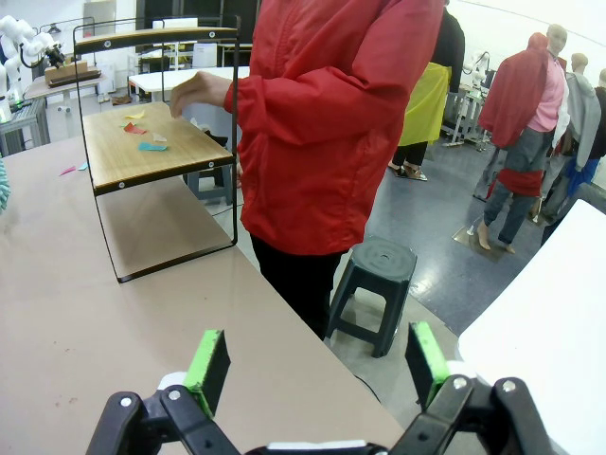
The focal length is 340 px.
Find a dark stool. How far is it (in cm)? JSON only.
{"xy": [380, 267], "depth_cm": 128.0}
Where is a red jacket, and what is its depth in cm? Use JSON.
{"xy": [337, 66], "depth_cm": 51.1}
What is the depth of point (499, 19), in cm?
413.6
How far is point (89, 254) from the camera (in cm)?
50.3
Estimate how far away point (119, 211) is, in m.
0.616
